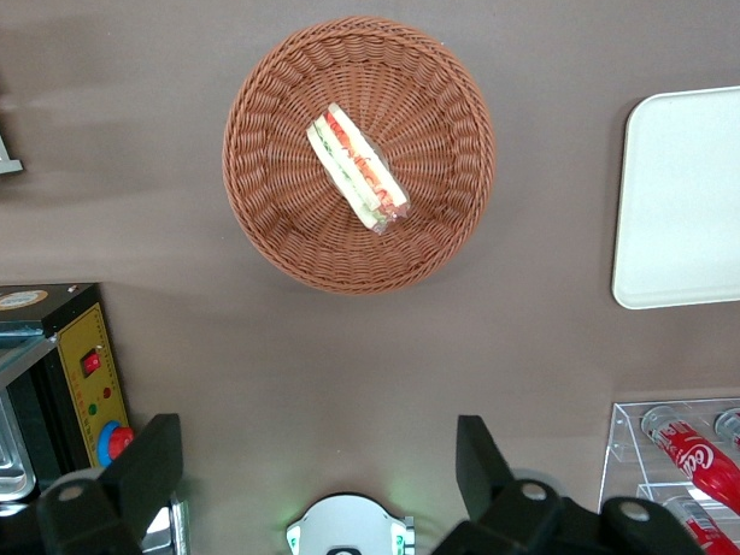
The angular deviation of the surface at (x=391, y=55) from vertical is 25 deg.
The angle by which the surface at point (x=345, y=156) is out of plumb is 43 deg.
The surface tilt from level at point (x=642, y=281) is 1 deg.
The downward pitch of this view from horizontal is 70 deg.
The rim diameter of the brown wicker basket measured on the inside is 27.3 centimeters.
